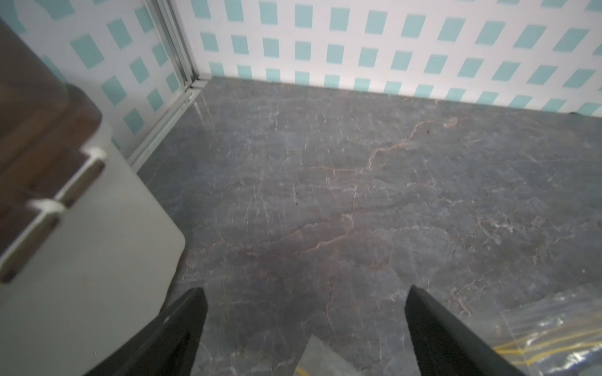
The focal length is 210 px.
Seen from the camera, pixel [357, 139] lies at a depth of 12 in.
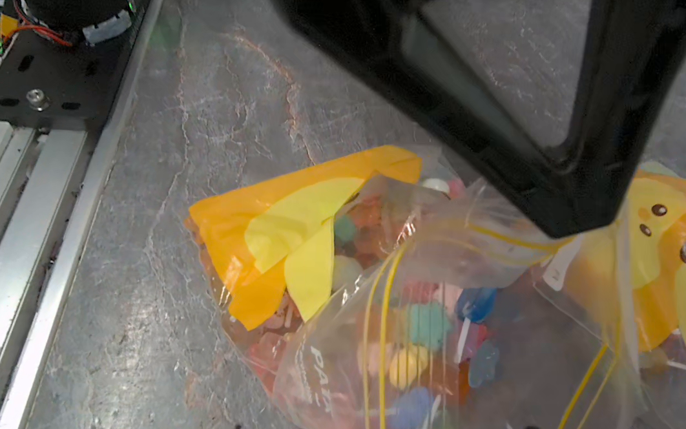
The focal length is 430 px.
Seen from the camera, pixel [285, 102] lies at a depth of 13 in.
